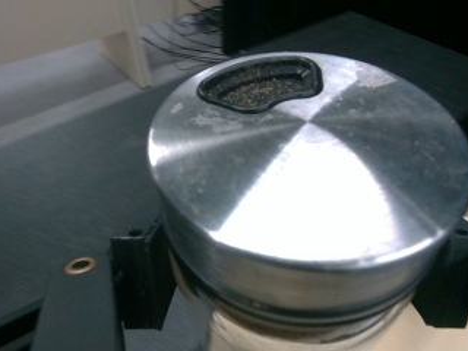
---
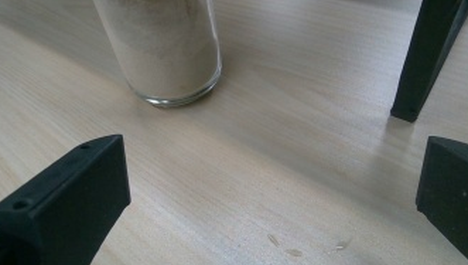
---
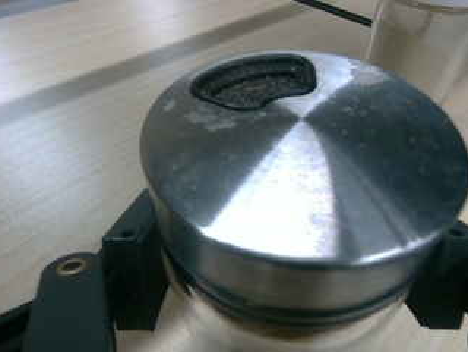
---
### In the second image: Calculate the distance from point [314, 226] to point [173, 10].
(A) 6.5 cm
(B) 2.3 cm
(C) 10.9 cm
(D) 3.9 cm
C

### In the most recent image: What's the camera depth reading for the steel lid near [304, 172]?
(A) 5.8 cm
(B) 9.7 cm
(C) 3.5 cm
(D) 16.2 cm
A

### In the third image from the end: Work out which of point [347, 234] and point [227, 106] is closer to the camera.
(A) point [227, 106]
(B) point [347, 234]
B

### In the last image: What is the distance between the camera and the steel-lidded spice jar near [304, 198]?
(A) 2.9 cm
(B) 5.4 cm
B

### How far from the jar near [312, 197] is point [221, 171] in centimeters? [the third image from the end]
1.7 cm

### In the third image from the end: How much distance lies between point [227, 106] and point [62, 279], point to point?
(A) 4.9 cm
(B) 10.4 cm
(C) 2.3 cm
A

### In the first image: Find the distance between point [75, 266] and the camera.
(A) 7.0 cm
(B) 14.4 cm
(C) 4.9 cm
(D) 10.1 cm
A

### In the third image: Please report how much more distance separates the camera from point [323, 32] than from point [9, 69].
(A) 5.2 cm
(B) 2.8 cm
A

